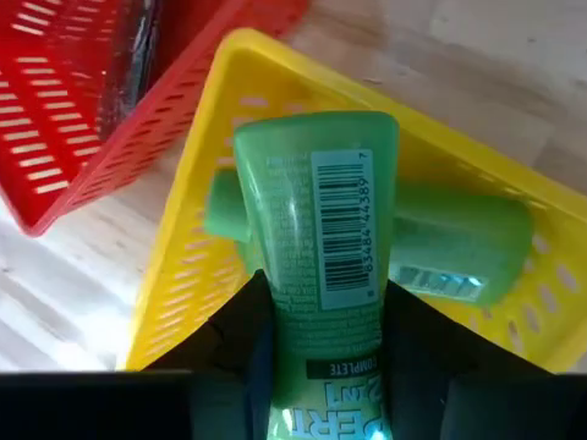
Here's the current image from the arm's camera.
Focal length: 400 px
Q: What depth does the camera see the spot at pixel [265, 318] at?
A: It's roughly 75 millimeters from the lens.
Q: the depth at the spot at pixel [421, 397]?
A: Roughly 70 millimeters from the viewpoint.
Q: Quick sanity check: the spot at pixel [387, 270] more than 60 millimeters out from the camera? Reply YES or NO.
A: YES.
